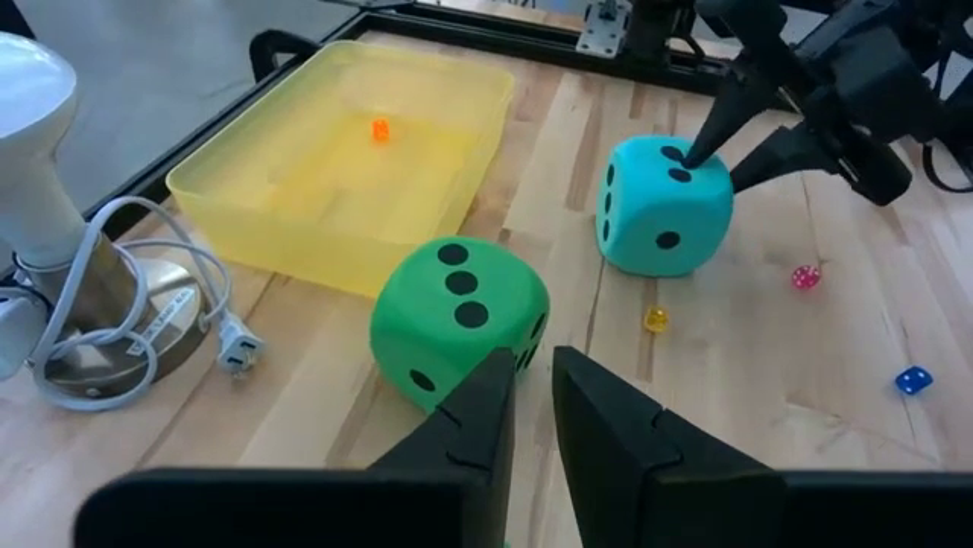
**Question:** gripper aperture needed for the teal die at pixel (663, 215) (centimeters)?
**Answer:** 9.4 centimeters

**Question:** Work out how far the small purple die at pixel (914, 379) is from the teal die at pixel (663, 215). Give it in centimeters.
**Answer:** 19.5 centimeters

